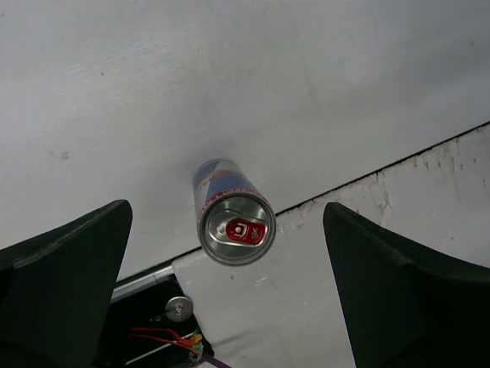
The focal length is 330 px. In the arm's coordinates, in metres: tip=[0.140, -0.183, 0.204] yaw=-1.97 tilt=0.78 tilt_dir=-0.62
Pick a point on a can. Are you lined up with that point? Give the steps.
Can: pixel (236, 219)
Going straight down, the gripper lands at: (194, 162)
Offset right in the image ≈ 0.016 m
Offset up in the image ≈ -0.023 m
Image right, in the arm's axes = (cos(yaw), sin(yaw)) = (cos(-1.97), sin(-1.97)) = (-0.389, -0.921)
Image up, in the arm's axes = (-sin(yaw), cos(yaw)) = (0.921, -0.389)
Move = offset right × image right + offset up × image up = 0.016 × (-0.389, -0.921) + (-0.023) × (0.921, -0.389) = (-0.027, -0.006) m
Target = tip + move = (0.140, -0.183) + (-0.027, -0.006) = (0.113, -0.189) m
Length of the move = √((-0.027)² + (-0.006)²) = 0.028 m
Lined up (within 0.02 m)? 0.028 ≥ 0.02, so no
